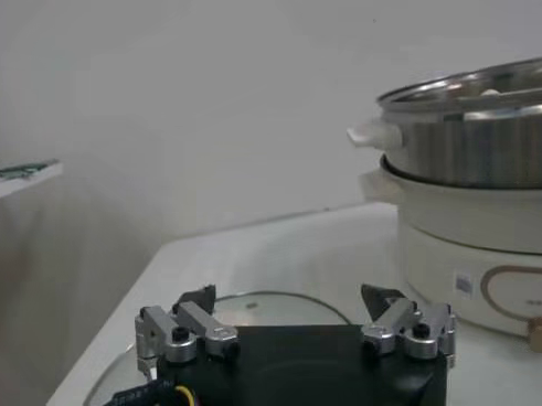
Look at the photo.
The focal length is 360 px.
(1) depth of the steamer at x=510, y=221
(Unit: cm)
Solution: 28.8 cm.
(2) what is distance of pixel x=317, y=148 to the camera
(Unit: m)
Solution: 0.691 m.
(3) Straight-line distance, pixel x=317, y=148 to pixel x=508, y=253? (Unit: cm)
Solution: 43.1 cm.
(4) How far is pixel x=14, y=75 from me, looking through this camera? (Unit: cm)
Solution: 67.5 cm.
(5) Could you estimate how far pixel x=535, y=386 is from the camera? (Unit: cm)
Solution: 28.0 cm.
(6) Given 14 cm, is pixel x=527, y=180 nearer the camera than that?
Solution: No.
